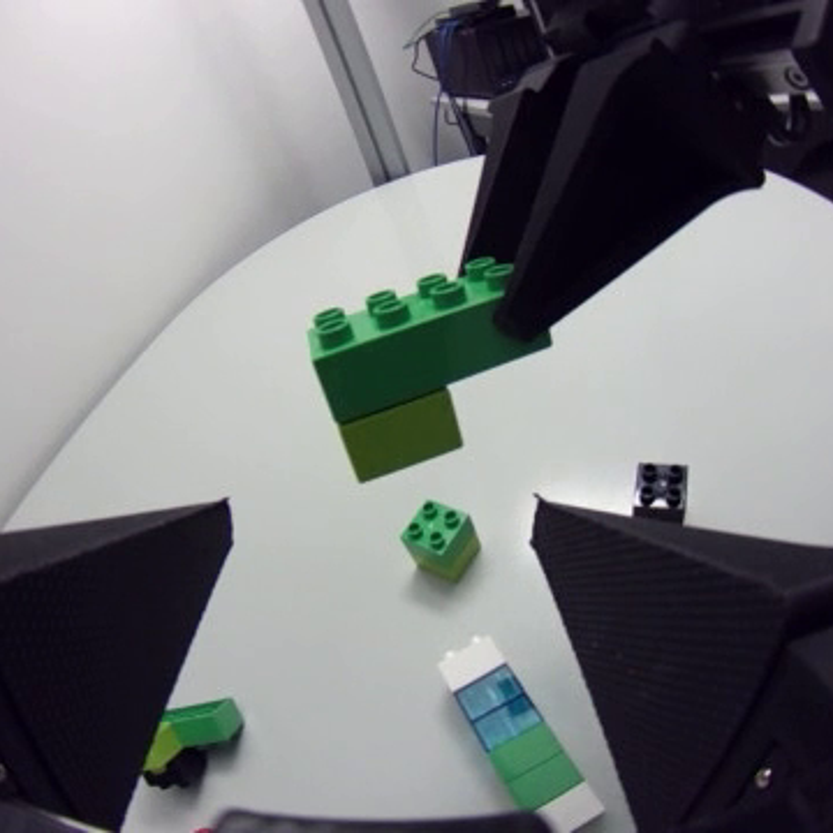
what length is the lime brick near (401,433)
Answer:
3.1 cm
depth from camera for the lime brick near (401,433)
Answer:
14.0 cm
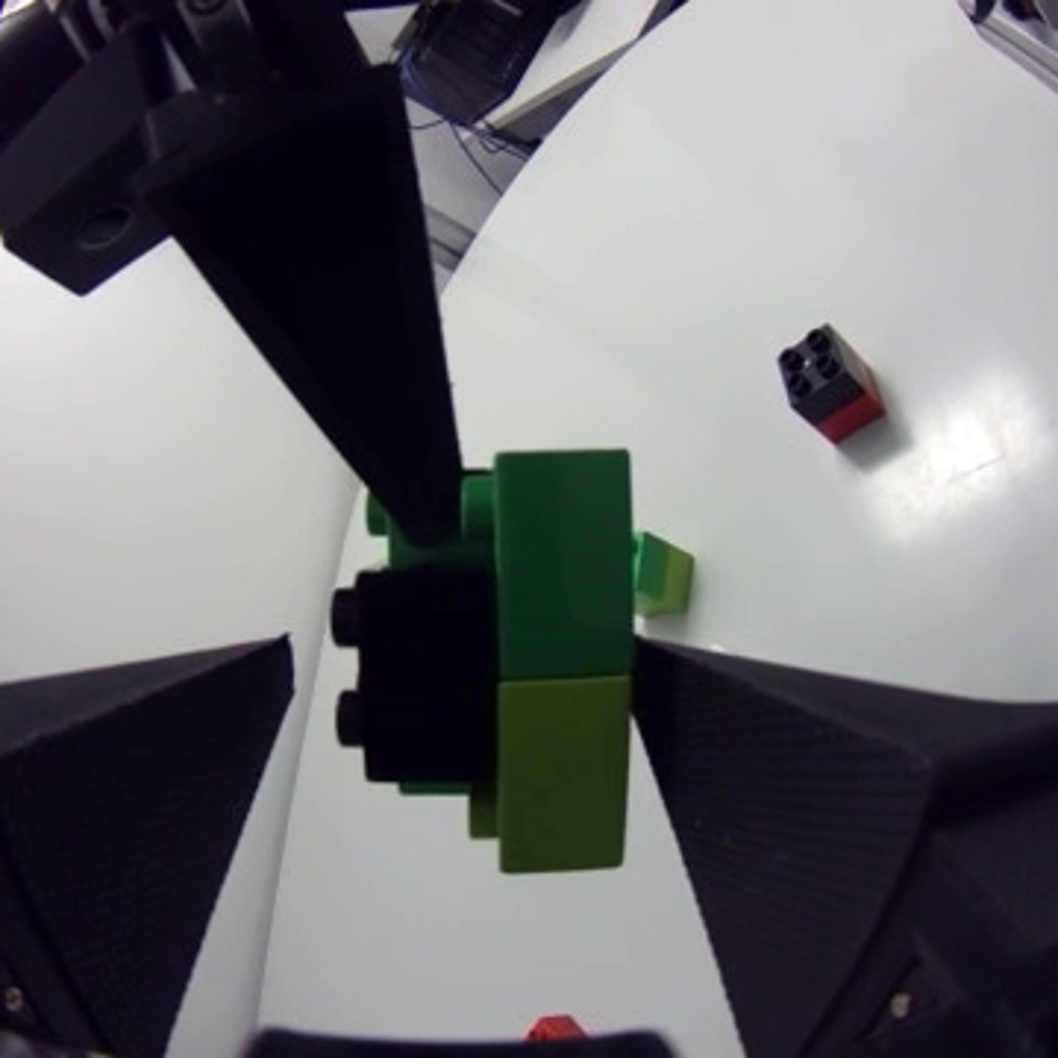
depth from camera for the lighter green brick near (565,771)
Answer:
8.7 cm
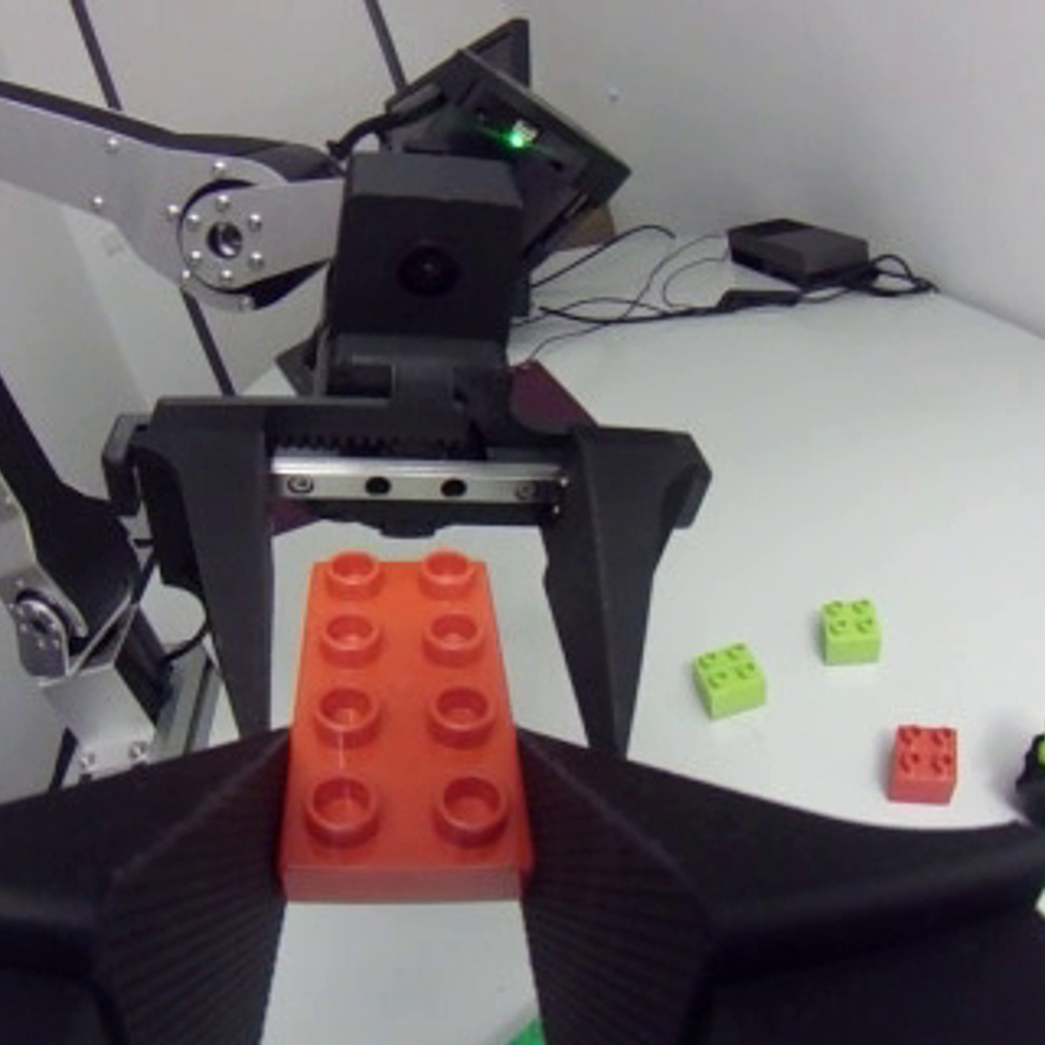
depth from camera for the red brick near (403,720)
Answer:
10.4 cm
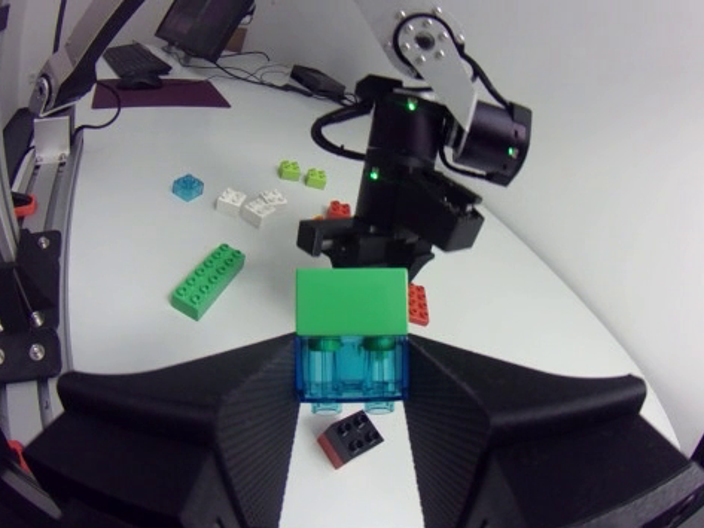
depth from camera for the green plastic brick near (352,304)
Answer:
9.3 cm
